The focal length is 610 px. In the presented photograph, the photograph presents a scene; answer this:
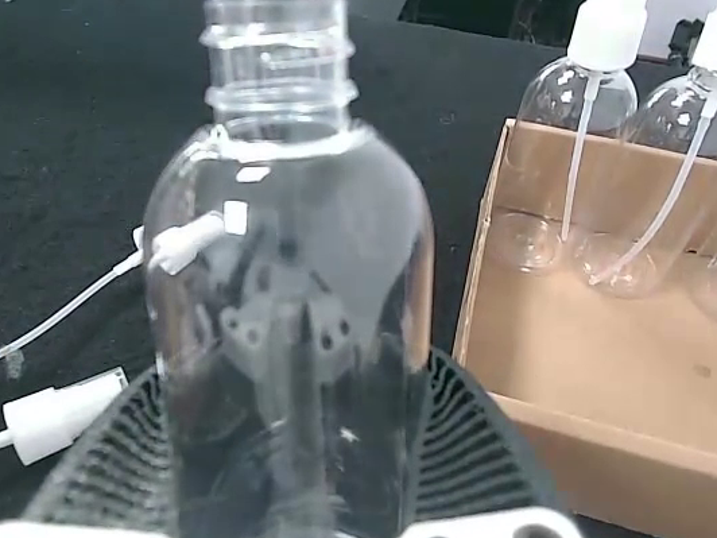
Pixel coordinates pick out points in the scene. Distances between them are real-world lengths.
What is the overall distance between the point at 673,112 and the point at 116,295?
24.1cm

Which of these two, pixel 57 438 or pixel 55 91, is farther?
pixel 55 91

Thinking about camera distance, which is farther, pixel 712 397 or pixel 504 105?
pixel 504 105

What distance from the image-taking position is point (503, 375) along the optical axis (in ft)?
0.83

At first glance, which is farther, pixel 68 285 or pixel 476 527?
pixel 68 285

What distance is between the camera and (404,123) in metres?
0.33

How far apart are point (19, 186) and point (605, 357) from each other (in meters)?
0.28

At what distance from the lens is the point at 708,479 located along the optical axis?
187 mm

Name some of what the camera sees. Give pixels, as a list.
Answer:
- open bottle (293,239)

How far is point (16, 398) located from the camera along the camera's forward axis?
0.23 m

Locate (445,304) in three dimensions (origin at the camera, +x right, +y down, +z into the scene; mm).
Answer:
(37, 15, 263)

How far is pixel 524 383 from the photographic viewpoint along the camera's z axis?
0.25 m

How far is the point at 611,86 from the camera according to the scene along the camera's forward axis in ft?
0.80

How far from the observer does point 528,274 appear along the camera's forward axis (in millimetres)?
284

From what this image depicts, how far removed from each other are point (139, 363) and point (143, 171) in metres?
0.11

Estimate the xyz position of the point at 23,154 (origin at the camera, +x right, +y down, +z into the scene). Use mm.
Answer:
(-171, -59, 306)

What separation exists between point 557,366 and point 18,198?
257mm

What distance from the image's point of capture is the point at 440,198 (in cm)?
30.0
